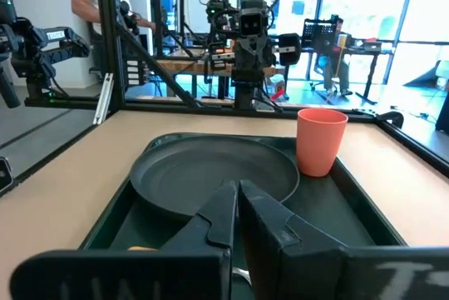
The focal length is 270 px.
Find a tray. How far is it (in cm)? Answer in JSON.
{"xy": [329, 201], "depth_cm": 40.5}
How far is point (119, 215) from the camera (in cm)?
34.5
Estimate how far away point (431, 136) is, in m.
3.068
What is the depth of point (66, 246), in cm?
31.1
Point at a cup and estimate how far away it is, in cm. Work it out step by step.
Position in the image: (314, 129)
Opposite edges: (319, 175), (323, 108)
Apparent size = √((323 - 319)² + (175 - 108)²) = 67 px
Real size ≈ 11.9 cm
Distance from the camera = focal length × real size / apparent size = 270 × 11.9 / 67 = 48.0 cm
